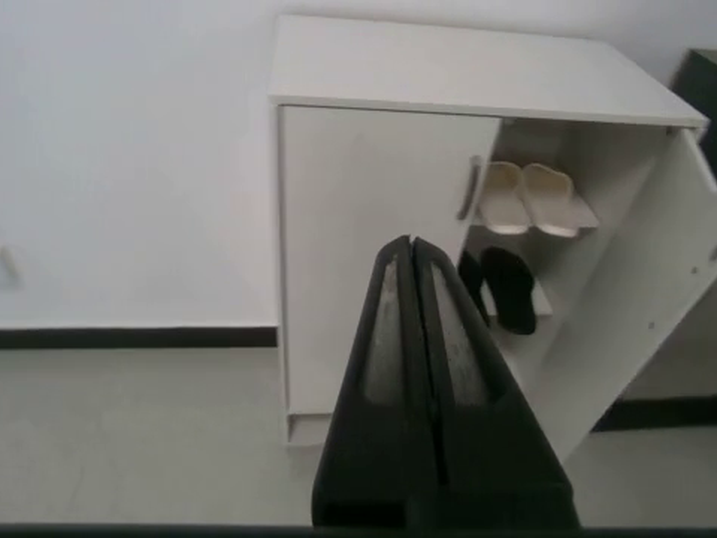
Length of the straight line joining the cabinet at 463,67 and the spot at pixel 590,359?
21 inches.
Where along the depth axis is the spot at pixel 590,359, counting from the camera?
32 inches.
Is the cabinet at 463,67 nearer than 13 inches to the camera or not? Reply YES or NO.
NO.
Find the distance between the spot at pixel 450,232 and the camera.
25 inches.
